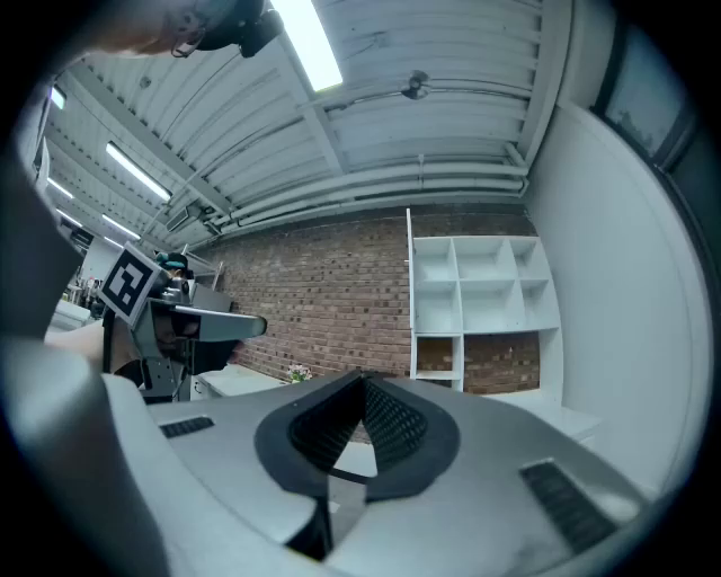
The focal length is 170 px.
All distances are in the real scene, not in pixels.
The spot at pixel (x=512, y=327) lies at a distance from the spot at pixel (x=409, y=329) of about 0.7 metres.
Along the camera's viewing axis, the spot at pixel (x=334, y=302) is 1.5 metres out.
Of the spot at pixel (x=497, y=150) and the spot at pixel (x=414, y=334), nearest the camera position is the spot at pixel (x=414, y=334).
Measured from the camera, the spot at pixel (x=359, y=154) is 1.5 metres away.
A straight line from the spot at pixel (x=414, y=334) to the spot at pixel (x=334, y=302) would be 0.8 metres long.
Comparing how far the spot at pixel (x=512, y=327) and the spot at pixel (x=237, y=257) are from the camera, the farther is the spot at pixel (x=237, y=257).
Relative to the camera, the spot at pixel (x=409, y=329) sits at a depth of 1.3 metres.
